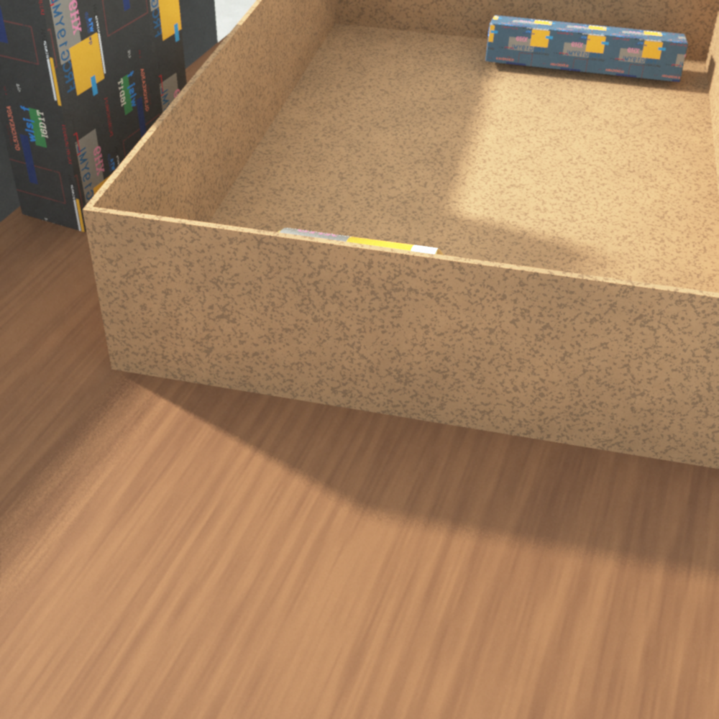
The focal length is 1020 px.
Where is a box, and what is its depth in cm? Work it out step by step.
Pixel: (587, 48)
Edges: (488, 37), (685, 58)
Apparent size = sqrt((685 - 488)^2 + (58 - 37)^2) = 198 px
Physical size ≈ 18.9 cm
Distance from the camera = focal length * physical size / apparent size = 1020 * 18.9 / 198 = 97.4 cm
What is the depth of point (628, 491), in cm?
58.3
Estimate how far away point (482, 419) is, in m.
0.615
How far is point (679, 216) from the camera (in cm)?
81.0
